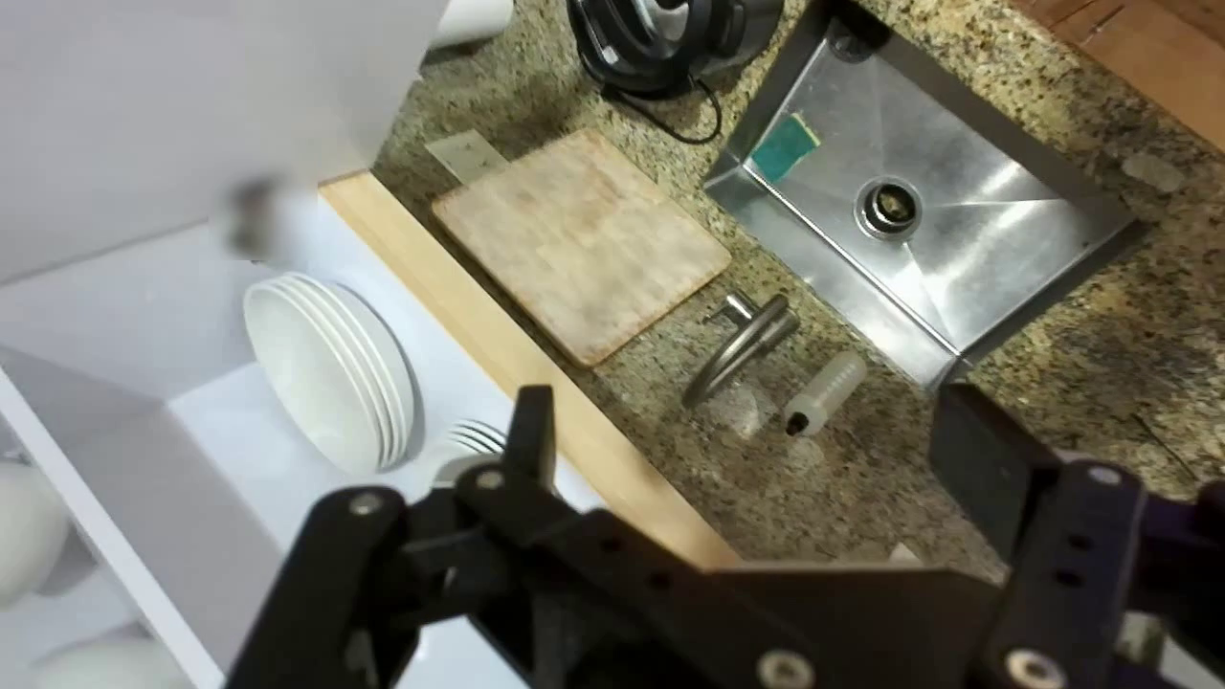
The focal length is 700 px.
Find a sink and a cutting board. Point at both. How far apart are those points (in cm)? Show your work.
Sink: pixel (958, 258), depth ≈ 114.3 cm
Cutting board: pixel (579, 245), depth ≈ 114.1 cm
Difference across the image ≈ 61.7 cm
Depth difference = 114.3 - 114.1 = 0.2 cm
Total distance = √(difference across the image² + depth difference²) = √(61.7² + 0.2²) = 61.7 cm
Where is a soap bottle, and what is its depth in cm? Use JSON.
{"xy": [828, 390], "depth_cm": 108.8}
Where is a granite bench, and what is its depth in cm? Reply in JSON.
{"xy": [1101, 324], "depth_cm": 90.6}
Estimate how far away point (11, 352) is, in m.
0.608
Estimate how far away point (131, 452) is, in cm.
78.1
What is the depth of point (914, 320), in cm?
122.7
